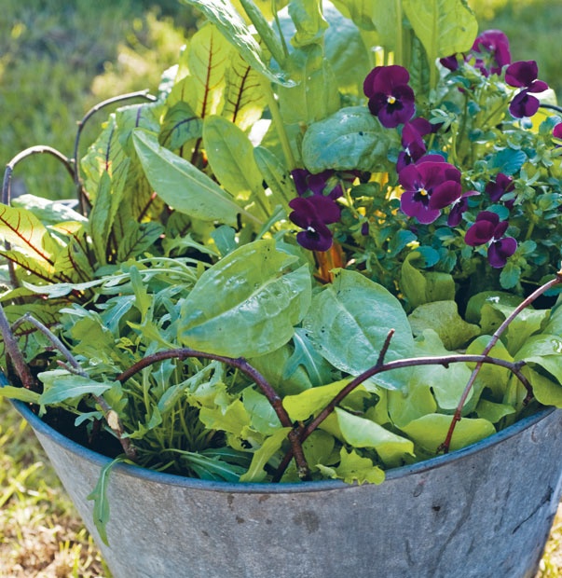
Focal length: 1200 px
Width of the green leaf at pixel <246, 302> please. about 8 centimetres
Would the purple pansy flower at pixel <429, 187> make it through a 2 centimetres-wide passage? True or false? false
How long is the green leaf at pixel <246, 302> please? about 11 centimetres
Where along the depth axis is the green leaf at pixel <246, 302>, counting from the camera? about 90 centimetres
